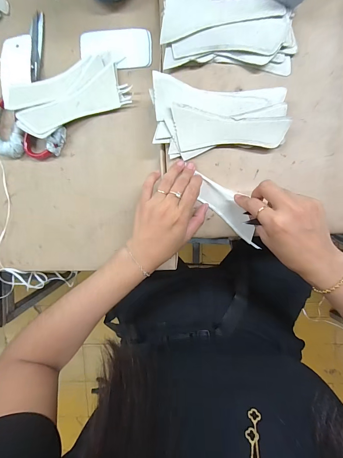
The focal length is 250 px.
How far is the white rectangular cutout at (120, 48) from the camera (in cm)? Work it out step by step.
Opposite edges: (80, 51), (151, 47)
True span ≈ 11.0 cm
Span in pixels = √((151 - 80)² + (51 - 47)²) = 71 px
Depth = focal length × true span / span in pixels = 250 × 11.0 / 71 = 38.7 cm
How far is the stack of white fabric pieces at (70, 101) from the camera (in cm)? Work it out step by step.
Opposite edges: (6, 109), (115, 66)
True span ≈ 17.8 cm
Span in pixels = √((115 - 6)² + (109 - 66)²) = 117 px
Depth = focal length × true span / span in pixels = 250 × 17.8 / 117 = 38.0 cm
